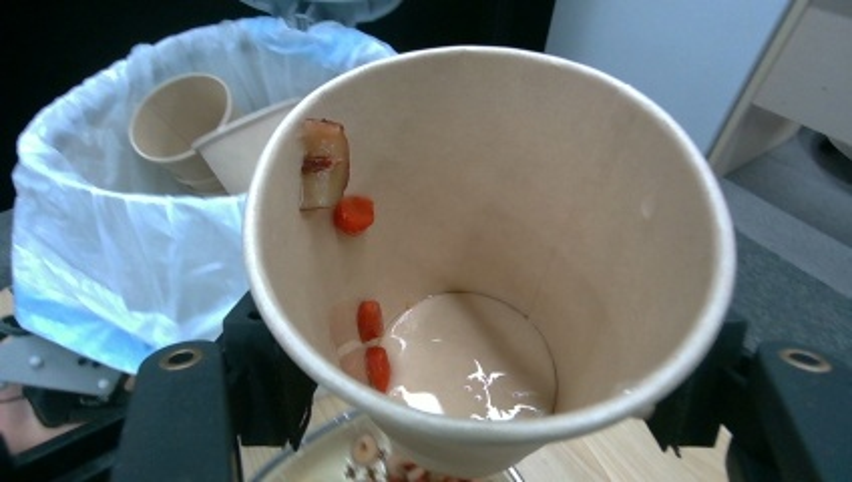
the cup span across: 0.073 m
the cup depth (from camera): 0.158 m
